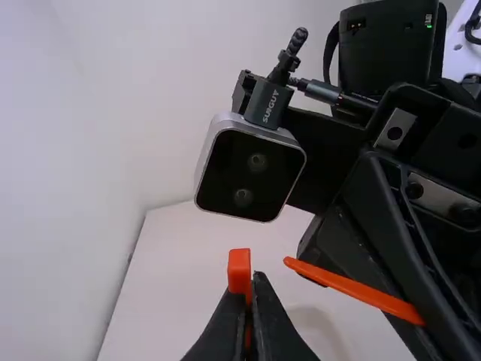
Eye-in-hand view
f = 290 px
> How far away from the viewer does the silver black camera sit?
12.7 centimeters.
